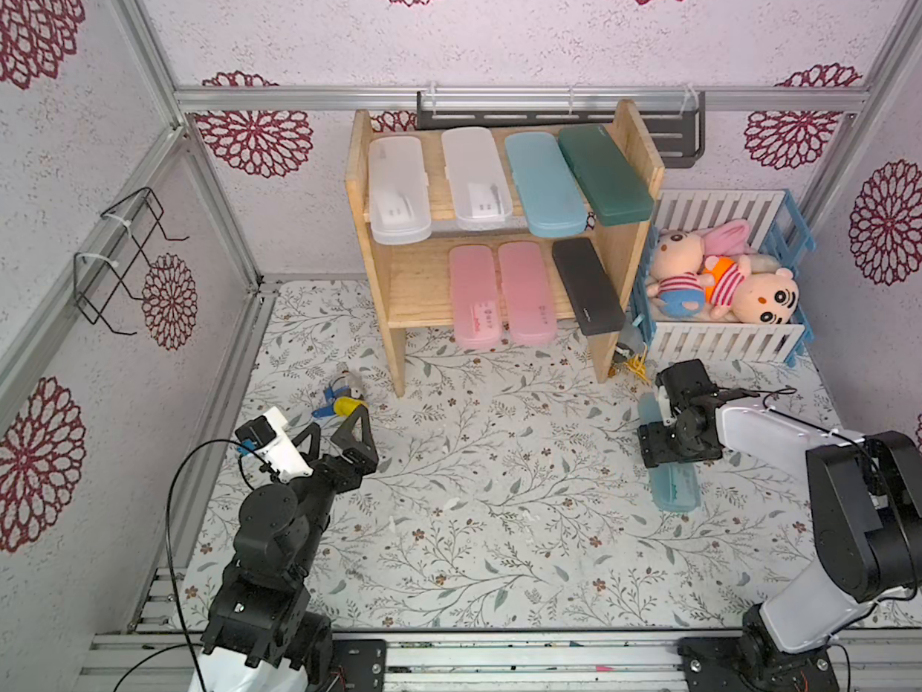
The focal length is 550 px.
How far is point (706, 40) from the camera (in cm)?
90.3
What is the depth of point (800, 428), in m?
0.570
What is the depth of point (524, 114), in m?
0.959
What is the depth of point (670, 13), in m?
0.864
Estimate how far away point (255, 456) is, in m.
0.622
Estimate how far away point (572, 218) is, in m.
0.686
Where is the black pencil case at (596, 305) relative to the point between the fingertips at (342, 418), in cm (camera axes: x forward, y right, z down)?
13.9, 37.0, -15.8
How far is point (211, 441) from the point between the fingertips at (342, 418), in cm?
21.1
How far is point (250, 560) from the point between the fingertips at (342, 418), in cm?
23.2
